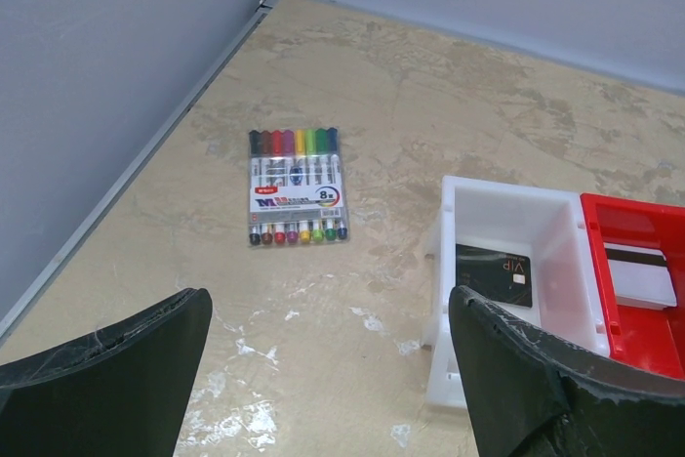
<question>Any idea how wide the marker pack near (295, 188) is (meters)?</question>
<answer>Looks like 0.09 meters.</answer>
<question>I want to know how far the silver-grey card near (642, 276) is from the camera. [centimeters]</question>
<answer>I'd estimate 39 centimeters.</answer>
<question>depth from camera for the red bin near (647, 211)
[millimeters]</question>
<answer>About 359 millimeters from the camera.</answer>
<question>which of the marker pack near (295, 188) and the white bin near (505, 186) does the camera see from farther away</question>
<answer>The marker pack is the more distant one.</answer>
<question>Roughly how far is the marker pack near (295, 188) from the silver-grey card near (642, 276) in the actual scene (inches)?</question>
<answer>They're about 13 inches apart.</answer>
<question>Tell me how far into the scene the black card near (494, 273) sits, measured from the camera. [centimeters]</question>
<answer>Looks like 40 centimeters.</answer>
